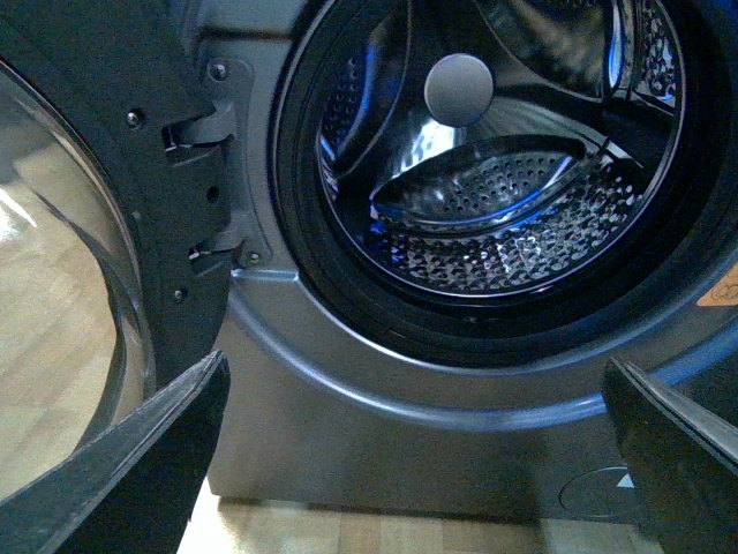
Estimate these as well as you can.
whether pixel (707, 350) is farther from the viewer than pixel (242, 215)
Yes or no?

yes

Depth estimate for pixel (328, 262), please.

about 17.0 inches

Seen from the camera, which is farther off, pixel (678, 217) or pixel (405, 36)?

pixel (405, 36)

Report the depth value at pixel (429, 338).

about 19.0 inches

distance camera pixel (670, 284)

about 16.3 inches

